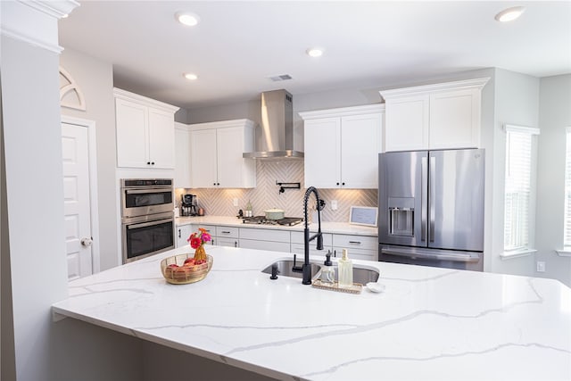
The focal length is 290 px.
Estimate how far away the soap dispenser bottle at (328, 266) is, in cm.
150.5
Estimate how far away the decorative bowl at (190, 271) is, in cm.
148.8
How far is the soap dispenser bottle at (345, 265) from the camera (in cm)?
144.3
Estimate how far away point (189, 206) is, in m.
4.61
